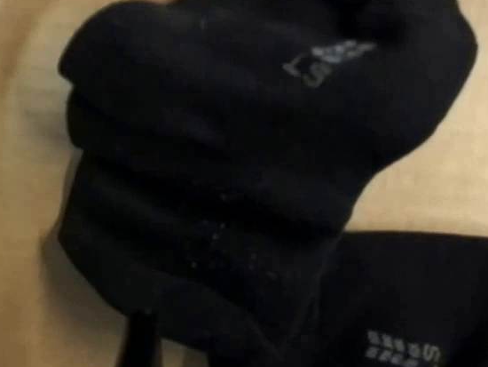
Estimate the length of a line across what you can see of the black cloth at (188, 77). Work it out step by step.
Physical size ~ 8.2 cm
Edges: (96, 13), (358, 195)
Size in pixels = sqrt((358 - 96)**2 + (195 - 13)**2) = 319 px
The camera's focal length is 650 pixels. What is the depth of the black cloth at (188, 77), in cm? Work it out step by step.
Distance = focal length * physical size / size in pixels = 650 * 8.2 / 319 = 16.7 cm
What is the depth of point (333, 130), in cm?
16.3
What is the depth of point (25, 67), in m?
0.20
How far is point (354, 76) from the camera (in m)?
0.16
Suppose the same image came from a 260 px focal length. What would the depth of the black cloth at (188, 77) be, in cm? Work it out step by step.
Distance = focal length * physical size / size in pixels = 260 * 8.2 / 319 = 6.7 cm
